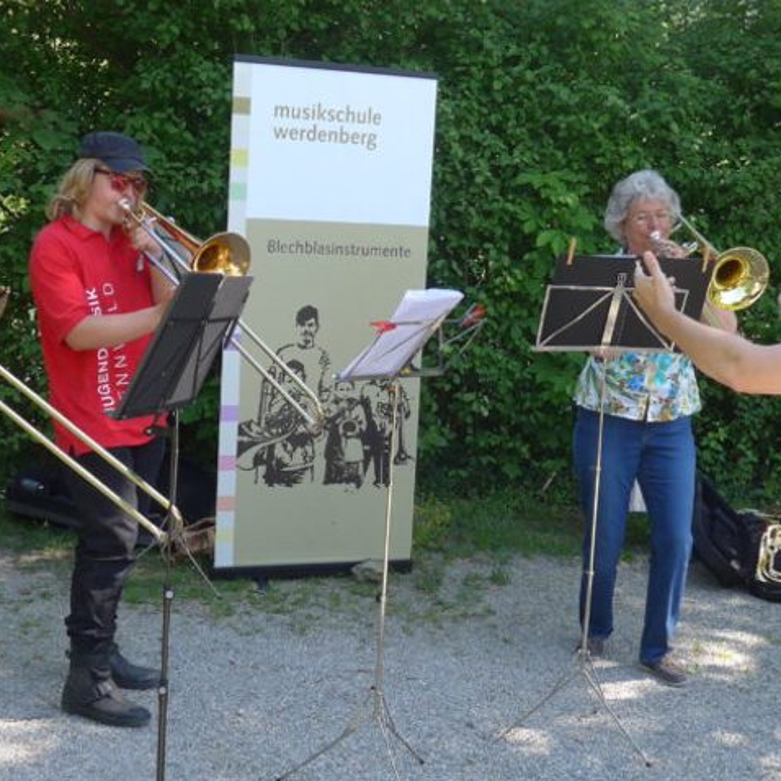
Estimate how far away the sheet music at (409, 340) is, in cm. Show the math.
Opposite edges: (340, 379), (462, 293)
Actual size ~ 46.8 cm
Apparent size = sqrt((462 - 340)**2 + (379 - 293)**2) = 149 px
Focal length ~ 1340 px
Distance = focal length * actual size / apparent size = 1340 * 46.8 / 149 = 420.9 cm
